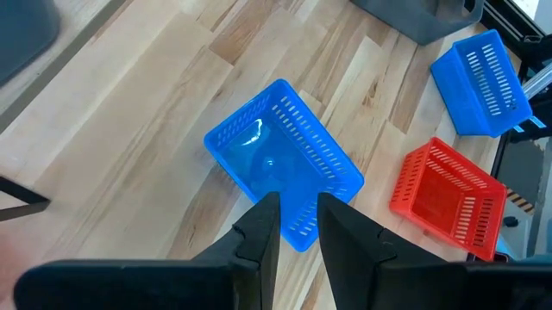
The forward distance from the fingertips along the gripper's pointing direction to the blue basket at [280, 168] is 9 inches.
